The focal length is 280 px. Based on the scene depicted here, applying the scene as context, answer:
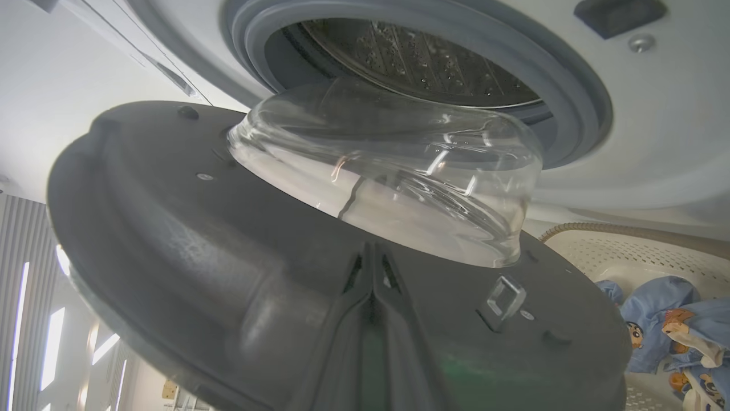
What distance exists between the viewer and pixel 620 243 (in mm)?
390

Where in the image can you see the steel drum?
(433, 57)

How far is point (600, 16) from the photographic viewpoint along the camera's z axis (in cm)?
11.3

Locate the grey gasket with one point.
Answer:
(582, 97)

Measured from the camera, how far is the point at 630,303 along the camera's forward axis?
1.338ft

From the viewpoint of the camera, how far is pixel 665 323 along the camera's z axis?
0.347 metres

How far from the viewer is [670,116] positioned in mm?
155
